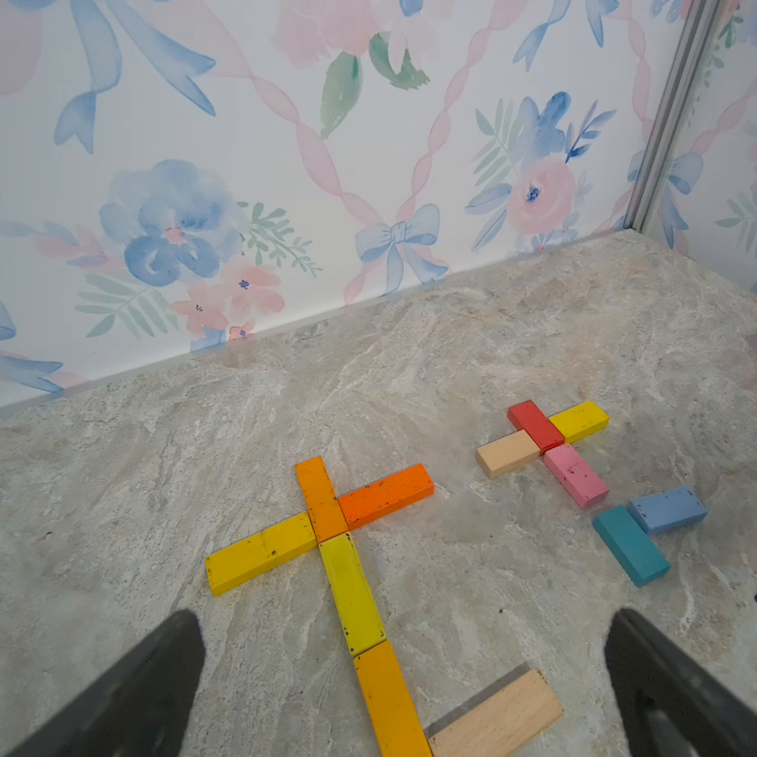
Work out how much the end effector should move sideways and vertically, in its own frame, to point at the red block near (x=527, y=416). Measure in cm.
right by 13.1 cm, down by 15.3 cm
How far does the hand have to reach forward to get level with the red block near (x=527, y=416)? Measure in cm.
approximately 33.7 cm
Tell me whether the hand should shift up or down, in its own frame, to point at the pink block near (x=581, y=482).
down
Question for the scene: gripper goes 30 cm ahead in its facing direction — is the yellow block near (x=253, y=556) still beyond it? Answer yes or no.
no
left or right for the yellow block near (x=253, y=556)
left
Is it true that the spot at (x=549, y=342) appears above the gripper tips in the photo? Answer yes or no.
yes
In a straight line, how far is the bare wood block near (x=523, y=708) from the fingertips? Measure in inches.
approximately 10.0 in
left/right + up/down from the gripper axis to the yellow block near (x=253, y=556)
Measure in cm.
left by 13.0 cm, down by 19.7 cm
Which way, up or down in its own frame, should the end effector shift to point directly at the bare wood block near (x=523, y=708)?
down
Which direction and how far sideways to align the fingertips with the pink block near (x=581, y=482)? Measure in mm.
right by 167 mm
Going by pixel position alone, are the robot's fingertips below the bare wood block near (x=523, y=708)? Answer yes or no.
no
